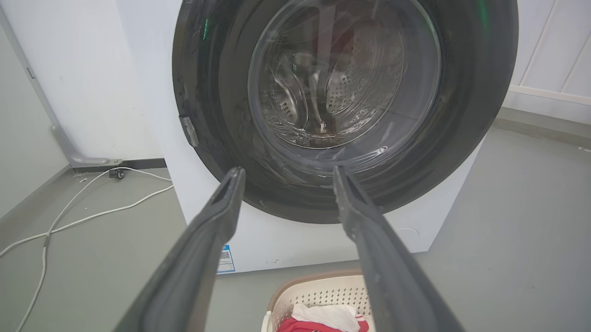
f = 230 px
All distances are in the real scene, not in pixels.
How distant is the spot at pixel [76, 319] from the spot at pixel [351, 73]? Reply in plain English.
The straight-line distance between the spot at pixel [351, 73] and the spot at pixel [76, 319] is 832 mm.

Judging from the image, how far is the spot at pixel [381, 75] from the spot at pixel [132, 174]? Reply in plain English.
Straight-line distance, the spot at pixel [381, 75] to the spot at pixel [132, 174]: 1135 mm.

The spot at pixel [145, 238] is how far from the camera? Reply in plain English.
The distance from the camera to the spot at pixel [145, 238] comes out to 720 mm.

